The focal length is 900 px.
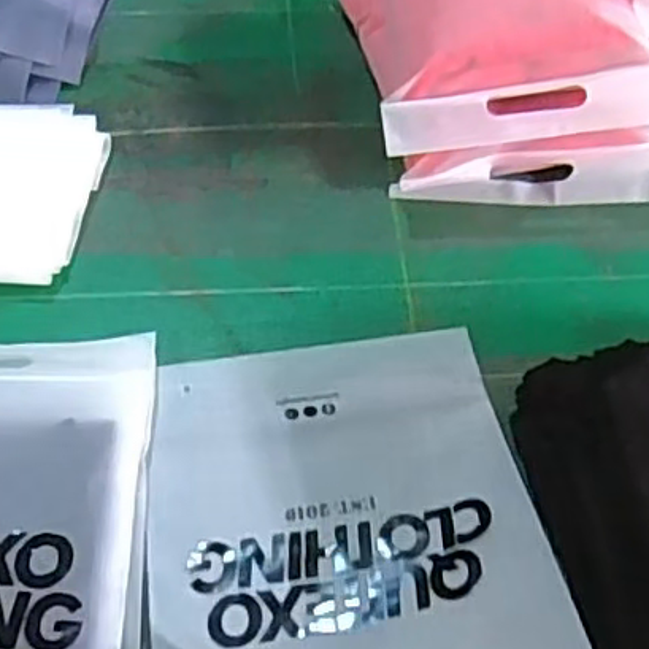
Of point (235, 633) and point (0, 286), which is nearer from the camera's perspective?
point (235, 633)

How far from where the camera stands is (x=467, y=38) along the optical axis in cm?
71.0

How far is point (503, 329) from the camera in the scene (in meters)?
0.709

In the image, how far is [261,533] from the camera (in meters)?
0.612

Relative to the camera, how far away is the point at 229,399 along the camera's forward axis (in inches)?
26.24

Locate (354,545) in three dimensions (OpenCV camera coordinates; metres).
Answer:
(0.019, 0.141, 0.611)

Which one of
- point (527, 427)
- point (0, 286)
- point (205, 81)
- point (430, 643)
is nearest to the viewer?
point (430, 643)

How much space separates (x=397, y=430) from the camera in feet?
2.161

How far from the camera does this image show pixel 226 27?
933mm

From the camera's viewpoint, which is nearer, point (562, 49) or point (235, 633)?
point (235, 633)

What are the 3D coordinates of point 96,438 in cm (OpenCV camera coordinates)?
(-15.5, 7.6, 61.5)

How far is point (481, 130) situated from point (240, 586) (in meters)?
0.390

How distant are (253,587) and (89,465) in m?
0.131

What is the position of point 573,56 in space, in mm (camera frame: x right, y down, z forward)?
(200, -215, 708)

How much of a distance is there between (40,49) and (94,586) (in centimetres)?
52.2

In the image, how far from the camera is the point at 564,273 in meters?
0.768

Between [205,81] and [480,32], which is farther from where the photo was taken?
[205,81]

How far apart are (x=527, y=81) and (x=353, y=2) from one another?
10.24 inches

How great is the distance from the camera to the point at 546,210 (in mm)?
811

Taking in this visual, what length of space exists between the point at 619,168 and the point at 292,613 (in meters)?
0.474

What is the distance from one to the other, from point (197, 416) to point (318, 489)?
3.91 inches

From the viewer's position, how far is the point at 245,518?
617mm

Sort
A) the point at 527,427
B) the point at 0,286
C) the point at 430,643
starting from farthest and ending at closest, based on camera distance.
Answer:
the point at 0,286
the point at 527,427
the point at 430,643
